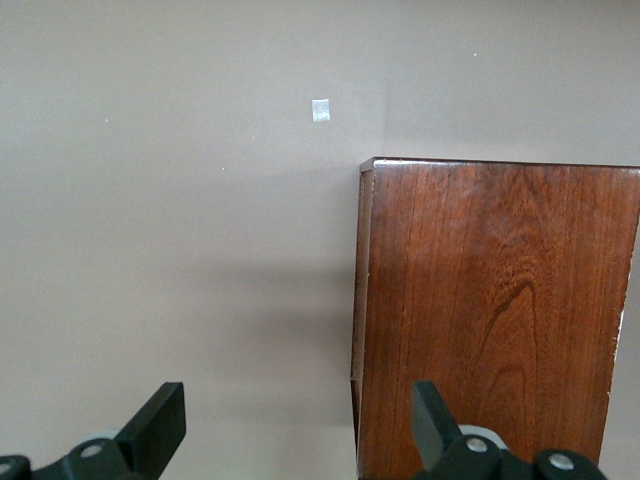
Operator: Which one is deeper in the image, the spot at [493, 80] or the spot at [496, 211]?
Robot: spot at [493, 80]
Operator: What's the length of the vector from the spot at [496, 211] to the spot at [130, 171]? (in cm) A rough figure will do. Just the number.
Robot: 50
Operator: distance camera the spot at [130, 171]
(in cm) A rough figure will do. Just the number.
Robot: 57
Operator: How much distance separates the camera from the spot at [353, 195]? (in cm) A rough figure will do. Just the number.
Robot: 57
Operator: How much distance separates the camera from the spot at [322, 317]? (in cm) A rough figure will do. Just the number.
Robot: 60
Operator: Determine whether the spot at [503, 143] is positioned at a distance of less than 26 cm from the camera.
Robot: No
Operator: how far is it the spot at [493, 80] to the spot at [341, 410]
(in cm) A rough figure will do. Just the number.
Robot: 55
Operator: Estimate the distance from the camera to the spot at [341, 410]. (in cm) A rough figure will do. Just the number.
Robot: 63
